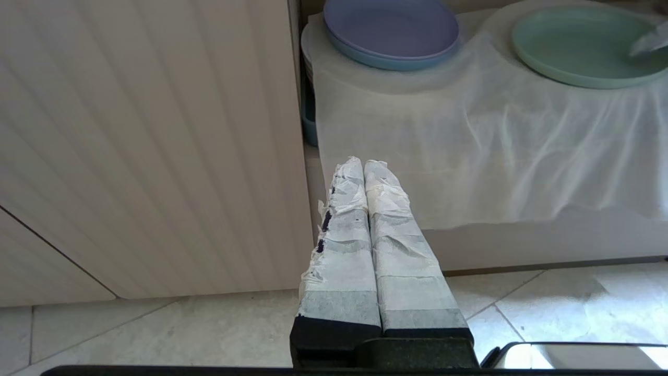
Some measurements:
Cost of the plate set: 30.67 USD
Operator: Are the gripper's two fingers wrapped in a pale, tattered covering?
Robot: Yes, both fingers are wrapped in a pale, tattered covering.
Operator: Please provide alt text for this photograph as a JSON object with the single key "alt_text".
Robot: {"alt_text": "A robotic gripper with two wrapped fingers points towards pastel plates on a white cloth, beside a pale ribbed panel and above a tiled floor."}
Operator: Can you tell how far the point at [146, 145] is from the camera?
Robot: 14.8 inches
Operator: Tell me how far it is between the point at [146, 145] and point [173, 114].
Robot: 2.4 inches
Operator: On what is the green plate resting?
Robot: The green plate is resting on a white cloth.
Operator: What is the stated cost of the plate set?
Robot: The stated cost of the plate set is 30.67 USD.
